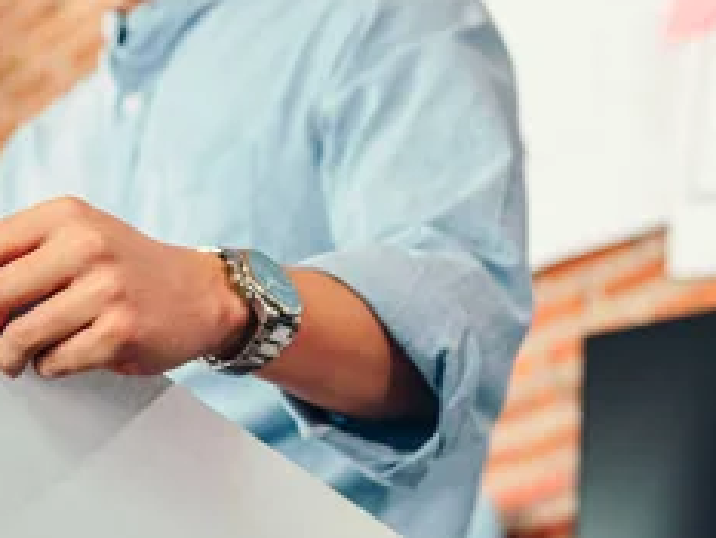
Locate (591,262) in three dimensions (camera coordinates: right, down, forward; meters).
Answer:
(0.30, -0.01, 3.02)

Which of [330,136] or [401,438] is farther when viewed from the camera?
[330,136]

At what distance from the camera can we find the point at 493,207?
1149 millimetres

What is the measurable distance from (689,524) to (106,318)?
162 centimetres

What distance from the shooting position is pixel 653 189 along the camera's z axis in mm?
2925

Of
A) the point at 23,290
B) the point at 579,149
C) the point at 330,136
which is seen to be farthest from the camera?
the point at 579,149

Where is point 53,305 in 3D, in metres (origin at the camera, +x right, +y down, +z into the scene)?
(-0.11, 0.01, 0.87)

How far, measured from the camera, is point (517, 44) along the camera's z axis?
3.16 metres

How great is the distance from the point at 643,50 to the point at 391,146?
184 cm

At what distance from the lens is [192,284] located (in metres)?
0.91

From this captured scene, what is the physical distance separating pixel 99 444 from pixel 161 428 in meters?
0.03

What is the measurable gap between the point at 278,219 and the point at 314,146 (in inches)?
1.9

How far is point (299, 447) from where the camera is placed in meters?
1.20

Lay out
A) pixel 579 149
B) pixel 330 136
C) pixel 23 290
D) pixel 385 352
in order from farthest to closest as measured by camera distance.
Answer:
pixel 579 149 → pixel 330 136 → pixel 385 352 → pixel 23 290

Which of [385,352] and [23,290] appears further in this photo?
[385,352]

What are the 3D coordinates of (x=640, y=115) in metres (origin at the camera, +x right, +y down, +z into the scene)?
(0.36, -0.19, 2.96)

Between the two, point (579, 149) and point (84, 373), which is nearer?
point (84, 373)

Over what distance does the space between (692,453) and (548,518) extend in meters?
0.57

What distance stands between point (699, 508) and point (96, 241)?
1.62 meters

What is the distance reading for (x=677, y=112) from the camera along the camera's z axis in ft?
9.53

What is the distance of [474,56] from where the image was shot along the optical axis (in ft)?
4.13

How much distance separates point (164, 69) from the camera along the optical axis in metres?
1.42

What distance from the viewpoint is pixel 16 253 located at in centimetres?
87
